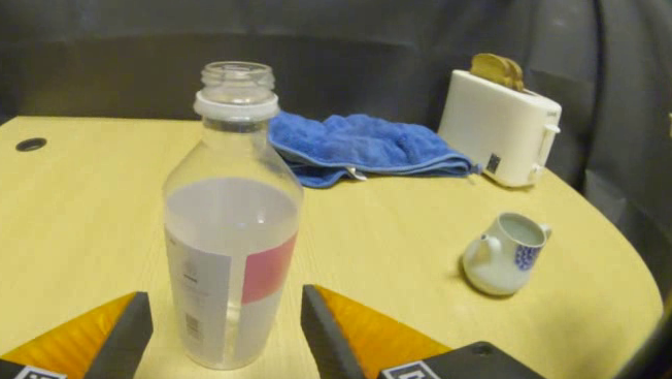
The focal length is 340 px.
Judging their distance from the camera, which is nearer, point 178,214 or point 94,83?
point 178,214

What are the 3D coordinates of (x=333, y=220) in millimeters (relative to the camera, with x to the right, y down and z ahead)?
(-2, 40, 380)

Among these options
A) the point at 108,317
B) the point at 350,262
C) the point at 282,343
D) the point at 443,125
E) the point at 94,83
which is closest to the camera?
the point at 108,317

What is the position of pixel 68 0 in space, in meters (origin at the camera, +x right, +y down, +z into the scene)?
(-0.412, -0.361, 0.322)

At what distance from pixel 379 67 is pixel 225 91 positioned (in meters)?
0.54

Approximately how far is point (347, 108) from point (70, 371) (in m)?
0.61

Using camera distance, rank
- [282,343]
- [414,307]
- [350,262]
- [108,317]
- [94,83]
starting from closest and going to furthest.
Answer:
[108,317]
[282,343]
[414,307]
[350,262]
[94,83]

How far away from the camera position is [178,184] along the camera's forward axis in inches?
4.52

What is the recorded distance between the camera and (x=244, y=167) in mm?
117

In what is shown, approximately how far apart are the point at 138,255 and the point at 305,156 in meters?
0.25

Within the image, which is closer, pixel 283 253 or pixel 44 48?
pixel 283 253

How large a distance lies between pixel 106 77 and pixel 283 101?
325mm

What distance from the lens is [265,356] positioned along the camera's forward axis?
206 millimetres

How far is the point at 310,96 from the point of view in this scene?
577 millimetres

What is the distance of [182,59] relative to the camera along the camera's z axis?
0.46 m

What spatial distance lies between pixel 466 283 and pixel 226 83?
0.31m

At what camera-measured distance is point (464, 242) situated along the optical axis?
38.2 cm

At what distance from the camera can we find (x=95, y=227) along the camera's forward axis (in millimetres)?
274

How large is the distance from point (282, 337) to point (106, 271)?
168 millimetres

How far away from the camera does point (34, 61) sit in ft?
1.16

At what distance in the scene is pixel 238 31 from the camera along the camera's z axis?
1.532ft

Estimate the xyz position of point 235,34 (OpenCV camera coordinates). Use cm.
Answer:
(-15.0, -29.0, 46.9)

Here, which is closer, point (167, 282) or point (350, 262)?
point (167, 282)
